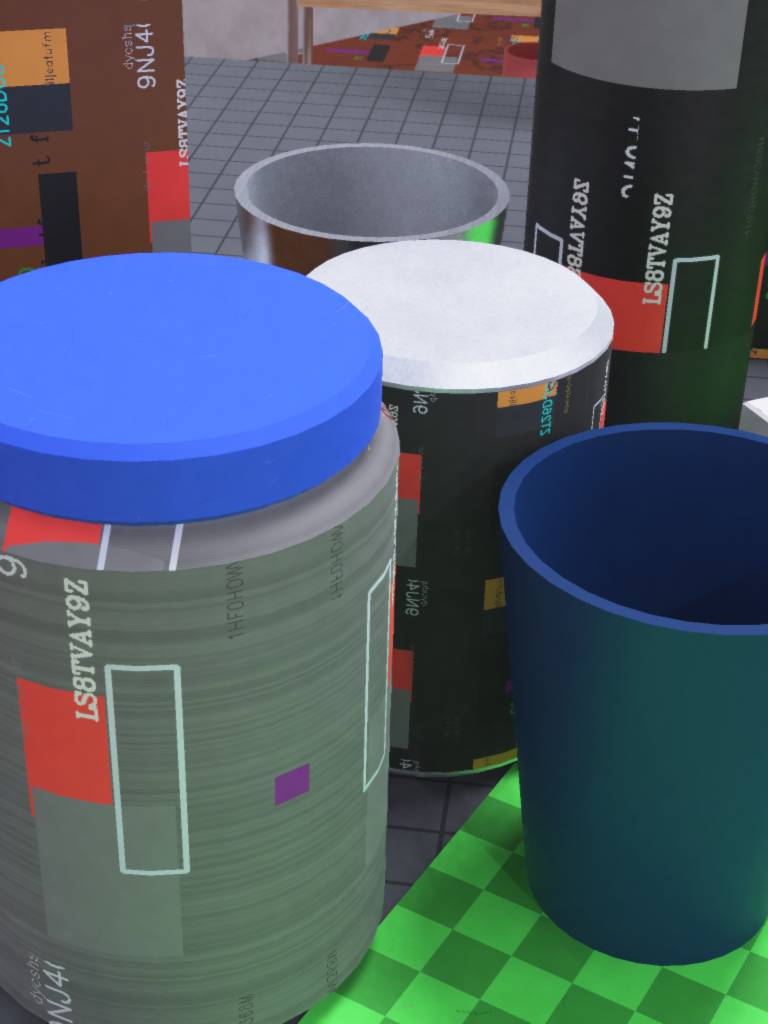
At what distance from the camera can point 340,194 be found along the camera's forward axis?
18.88 inches

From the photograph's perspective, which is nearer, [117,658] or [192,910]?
[117,658]

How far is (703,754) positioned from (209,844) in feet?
0.303

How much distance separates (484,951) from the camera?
35.3 cm

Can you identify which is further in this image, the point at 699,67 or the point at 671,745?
the point at 699,67

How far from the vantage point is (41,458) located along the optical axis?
260mm

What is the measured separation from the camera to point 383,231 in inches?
19.11

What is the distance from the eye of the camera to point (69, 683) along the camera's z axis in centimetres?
27.8

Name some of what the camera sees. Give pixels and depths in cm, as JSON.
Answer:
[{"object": "jar", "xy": [191, 639], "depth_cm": 27.3}]

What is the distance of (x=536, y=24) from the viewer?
348.6cm

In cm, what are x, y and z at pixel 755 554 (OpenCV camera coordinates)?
(8.0, 0.9, 36.1)

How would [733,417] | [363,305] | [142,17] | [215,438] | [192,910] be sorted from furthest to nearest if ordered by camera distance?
1. [733,417]
2. [363,305]
3. [142,17]
4. [192,910]
5. [215,438]

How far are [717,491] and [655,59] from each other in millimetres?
161

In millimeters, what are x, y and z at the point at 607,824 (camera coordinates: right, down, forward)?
(44, 61, 330)

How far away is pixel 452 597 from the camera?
1.210ft

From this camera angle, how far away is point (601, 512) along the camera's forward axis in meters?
0.361

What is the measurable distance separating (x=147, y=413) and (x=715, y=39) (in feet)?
0.857

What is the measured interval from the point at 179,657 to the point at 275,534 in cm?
2.6
